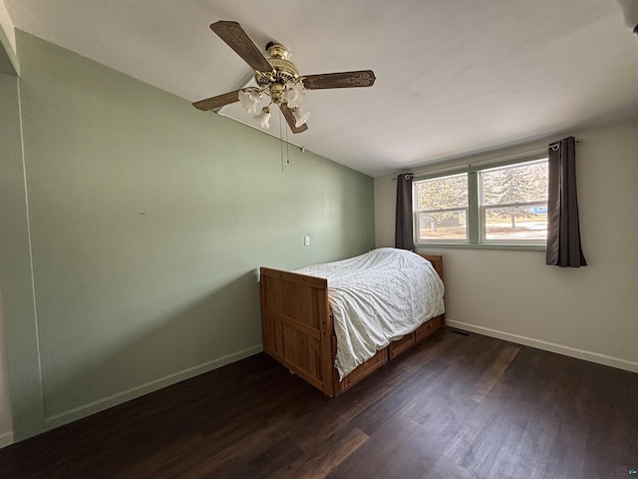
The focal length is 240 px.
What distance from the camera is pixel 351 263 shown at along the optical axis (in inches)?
123

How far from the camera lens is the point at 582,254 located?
229 centimetres

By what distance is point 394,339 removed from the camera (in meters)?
2.28

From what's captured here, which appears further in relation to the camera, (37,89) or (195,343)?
(195,343)

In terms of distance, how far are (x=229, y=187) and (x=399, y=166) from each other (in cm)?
237

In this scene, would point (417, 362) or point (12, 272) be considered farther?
point (417, 362)

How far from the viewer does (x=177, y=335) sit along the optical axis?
83.9 inches

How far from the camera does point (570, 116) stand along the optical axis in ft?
6.73

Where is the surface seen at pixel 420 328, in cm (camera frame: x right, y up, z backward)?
(117, -103, -277)

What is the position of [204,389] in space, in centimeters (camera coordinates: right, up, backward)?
(-96, -126, -201)

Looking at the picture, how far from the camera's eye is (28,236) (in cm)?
155

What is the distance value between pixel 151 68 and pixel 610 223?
409 cm

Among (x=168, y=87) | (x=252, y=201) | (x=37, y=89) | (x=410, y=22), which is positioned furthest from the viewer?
(x=252, y=201)

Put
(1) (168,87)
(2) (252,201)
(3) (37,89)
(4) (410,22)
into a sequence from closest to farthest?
(4) (410,22)
(3) (37,89)
(1) (168,87)
(2) (252,201)

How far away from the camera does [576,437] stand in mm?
1451

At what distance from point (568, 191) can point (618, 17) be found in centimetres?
152

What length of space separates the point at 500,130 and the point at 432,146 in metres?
0.64

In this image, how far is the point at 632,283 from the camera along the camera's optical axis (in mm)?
2088

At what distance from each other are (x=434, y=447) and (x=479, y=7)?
7.94ft

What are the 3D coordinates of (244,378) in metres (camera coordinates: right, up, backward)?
(-0.67, -1.25, -2.15)

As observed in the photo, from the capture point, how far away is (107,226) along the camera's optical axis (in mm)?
1823

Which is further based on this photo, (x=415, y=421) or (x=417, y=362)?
(x=417, y=362)

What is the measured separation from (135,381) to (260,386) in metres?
0.99
